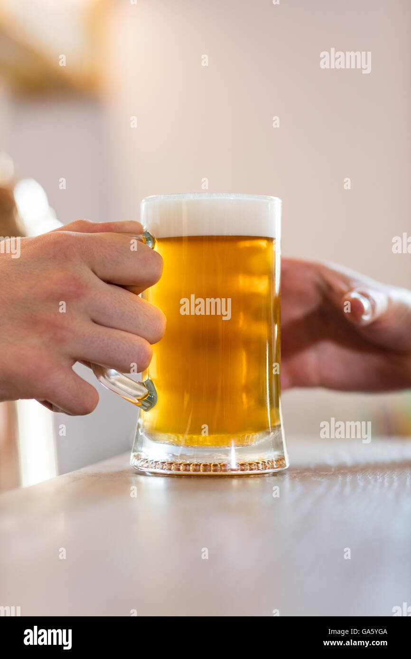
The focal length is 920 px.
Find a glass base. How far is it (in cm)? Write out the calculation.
Pixel: (210, 456)
Opposite edges: (130, 460), (287, 456)
Apparent span = sqrt((287 - 130)**2 + (460 - 456)**2) = 157 px
Real span ~ 8.6 cm
Distance from the camera = focal length * real span / apparent span = 920 * 8.6 / 157 = 50.4 cm
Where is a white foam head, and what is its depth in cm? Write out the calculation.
Pixel: (211, 215)
Opposite edges: (140, 214), (280, 216)
Apparent span = sqrt((280 - 140)**2 + (216 - 214)**2) = 140 px
Real span ~ 7.7 cm
Distance from the camera = focal length * real span / apparent span = 920 * 7.7 / 140 = 50.6 cm
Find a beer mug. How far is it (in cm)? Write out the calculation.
Pixel: (210, 339)
Opposite edges: (204, 474), (218, 195)
Apparent span = sqrt((218 - 204)**2 + (474 - 195)**2) = 279 px
Real span ~ 15.3 cm
Distance from the camera = focal length * real span / apparent span = 920 * 15.3 / 279 = 50.5 cm
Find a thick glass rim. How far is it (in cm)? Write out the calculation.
Pixel: (208, 196)
Opposite edges: (141, 200), (278, 197)
Apparent span = sqrt((278 - 141)**2 + (200 - 197)**2) = 137 px
Real span ~ 7.6 cm
Distance from the camera = focal length * real span / apparent span = 920 * 7.6 / 137 = 51.0 cm
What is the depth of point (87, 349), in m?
0.488
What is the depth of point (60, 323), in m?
0.486
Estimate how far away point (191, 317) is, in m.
0.500
